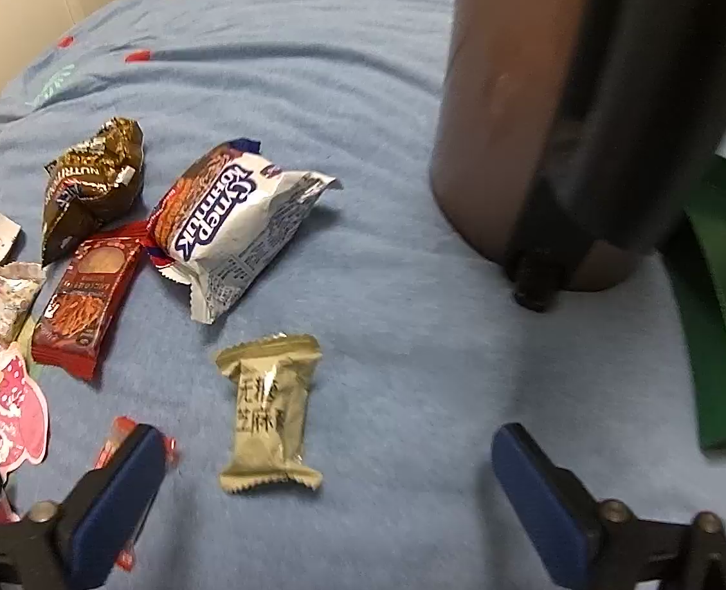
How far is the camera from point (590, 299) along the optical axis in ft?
0.550

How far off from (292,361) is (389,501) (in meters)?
0.059

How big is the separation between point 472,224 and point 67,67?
603mm

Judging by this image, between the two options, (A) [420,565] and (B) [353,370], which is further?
(B) [353,370]

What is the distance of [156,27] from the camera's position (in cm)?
40.0

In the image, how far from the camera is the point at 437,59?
0.279 m

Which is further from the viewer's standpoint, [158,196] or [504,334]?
[158,196]

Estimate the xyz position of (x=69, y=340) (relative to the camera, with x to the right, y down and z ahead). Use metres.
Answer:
(-0.135, 0.020, 0.145)

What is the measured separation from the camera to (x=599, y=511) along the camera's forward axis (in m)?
0.065

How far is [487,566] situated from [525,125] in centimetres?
15.7

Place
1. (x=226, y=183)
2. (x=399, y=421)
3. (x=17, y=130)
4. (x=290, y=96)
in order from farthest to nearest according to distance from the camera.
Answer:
1. (x=17, y=130)
2. (x=290, y=96)
3. (x=226, y=183)
4. (x=399, y=421)

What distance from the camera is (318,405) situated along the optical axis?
14.2 cm

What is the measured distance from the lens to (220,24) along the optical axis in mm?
352

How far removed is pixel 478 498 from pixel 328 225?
135 mm

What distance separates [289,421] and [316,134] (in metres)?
0.168

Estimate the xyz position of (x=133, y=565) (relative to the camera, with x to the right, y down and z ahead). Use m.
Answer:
(-0.086, 0.104, 0.106)

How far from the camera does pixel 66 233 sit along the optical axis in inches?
6.93

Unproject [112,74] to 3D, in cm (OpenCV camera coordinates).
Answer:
(-24.8, -23.1, 29.8)

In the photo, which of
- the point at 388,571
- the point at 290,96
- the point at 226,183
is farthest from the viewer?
the point at 290,96

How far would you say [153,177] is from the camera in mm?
208

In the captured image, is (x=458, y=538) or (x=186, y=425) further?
(x=186, y=425)

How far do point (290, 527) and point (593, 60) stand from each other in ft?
0.587

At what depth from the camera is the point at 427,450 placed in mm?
131
